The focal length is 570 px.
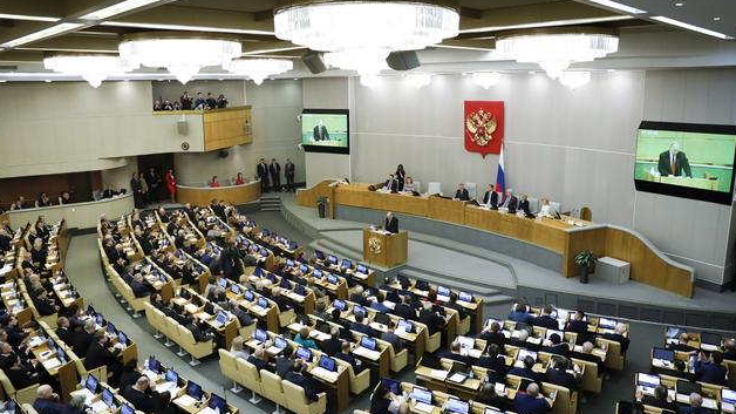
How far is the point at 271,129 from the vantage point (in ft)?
89.1

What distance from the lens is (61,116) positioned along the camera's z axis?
828 inches

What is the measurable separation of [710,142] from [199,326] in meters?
11.6

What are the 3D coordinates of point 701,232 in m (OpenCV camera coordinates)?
(7.87, 0.61, 13.52)

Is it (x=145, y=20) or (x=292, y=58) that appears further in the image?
(x=292, y=58)

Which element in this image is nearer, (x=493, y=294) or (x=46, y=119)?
(x=493, y=294)

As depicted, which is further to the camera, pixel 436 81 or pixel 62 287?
pixel 436 81

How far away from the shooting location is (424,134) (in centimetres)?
2083

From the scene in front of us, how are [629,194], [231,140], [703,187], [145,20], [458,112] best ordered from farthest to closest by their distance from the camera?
1. [231,140]
2. [458,112]
3. [629,194]
4. [703,187]
5. [145,20]

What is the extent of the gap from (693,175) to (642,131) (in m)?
1.69

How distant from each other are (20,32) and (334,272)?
9.07 meters

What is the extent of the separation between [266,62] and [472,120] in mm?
8271

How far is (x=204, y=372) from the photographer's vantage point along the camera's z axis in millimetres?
11035

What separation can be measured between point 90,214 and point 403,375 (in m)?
15.6

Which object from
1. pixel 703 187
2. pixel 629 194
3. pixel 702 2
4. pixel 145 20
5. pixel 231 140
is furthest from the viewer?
pixel 231 140

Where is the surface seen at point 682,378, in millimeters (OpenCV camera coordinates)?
(4979, 2708, 9065)

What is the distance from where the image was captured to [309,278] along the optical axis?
46.6 feet

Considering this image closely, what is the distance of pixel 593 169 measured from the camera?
16030 mm

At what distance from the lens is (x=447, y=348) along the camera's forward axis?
1170cm

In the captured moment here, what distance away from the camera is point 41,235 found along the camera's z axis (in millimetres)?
17891

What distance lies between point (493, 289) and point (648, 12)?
9637 mm

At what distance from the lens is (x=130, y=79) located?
2134 centimetres

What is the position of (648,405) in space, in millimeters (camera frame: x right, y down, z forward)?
(3997, 2821, 8159)
